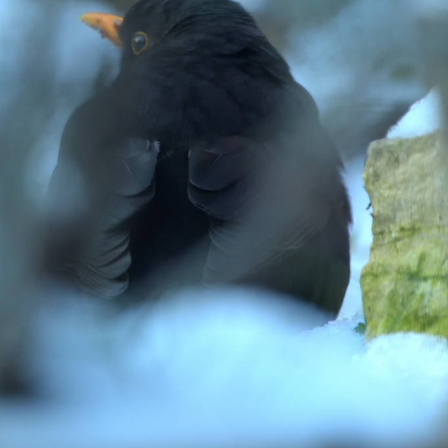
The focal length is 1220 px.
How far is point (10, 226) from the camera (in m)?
0.366
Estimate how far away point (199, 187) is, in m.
0.540
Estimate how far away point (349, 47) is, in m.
0.381
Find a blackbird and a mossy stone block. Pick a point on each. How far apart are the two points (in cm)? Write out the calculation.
Blackbird: at (201, 159), depth ≈ 55.1 cm
Mossy stone block: at (412, 246), depth ≈ 53.6 cm
Offset across the image ≈ 9.9 cm
Depth offset = 55.1 - 53.6 = 1.5 cm
Total distance = sqrt(offset across the image^2 + depth offset^2) = sqrt(9.9^2 + 1.5^2) = 10.0 cm
